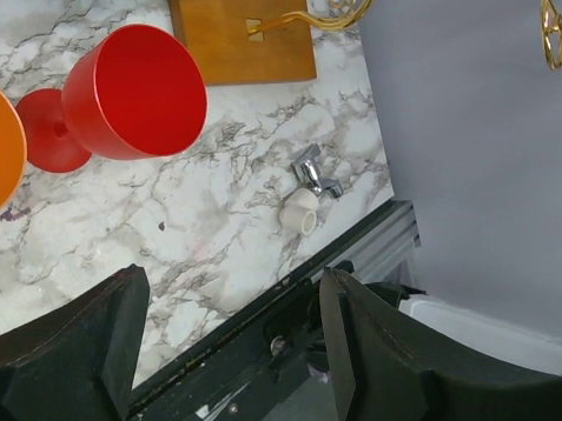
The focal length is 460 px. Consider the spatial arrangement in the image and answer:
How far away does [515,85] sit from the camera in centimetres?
67.1

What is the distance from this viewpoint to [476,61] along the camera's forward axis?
69.1cm

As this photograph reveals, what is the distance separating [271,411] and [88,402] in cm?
55.4

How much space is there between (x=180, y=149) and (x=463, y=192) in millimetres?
599

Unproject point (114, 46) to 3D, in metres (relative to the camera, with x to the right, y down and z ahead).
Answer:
(-0.107, -0.105, 0.292)

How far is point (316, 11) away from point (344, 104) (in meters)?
0.14

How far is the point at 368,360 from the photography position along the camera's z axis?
94mm

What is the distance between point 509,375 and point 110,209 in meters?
0.43

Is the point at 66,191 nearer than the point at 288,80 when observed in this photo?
Yes

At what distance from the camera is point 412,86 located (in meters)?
0.76

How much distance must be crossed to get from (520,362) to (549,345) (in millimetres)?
31

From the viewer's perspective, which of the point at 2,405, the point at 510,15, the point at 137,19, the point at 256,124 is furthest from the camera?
the point at 510,15

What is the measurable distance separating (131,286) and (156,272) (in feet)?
1.21

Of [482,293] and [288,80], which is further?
[482,293]

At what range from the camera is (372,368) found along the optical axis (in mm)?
91

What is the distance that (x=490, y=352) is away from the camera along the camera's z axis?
0.46 metres

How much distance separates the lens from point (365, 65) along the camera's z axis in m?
0.77

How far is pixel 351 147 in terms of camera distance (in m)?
0.74

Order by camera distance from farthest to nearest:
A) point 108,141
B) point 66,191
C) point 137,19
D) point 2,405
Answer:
1. point 137,19
2. point 66,191
3. point 108,141
4. point 2,405

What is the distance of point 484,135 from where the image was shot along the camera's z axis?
2.370 ft

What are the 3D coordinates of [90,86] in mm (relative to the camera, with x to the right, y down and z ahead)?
(-112, -73, 265)

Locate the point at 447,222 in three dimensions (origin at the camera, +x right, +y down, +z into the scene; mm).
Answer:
(288, 22, 820)
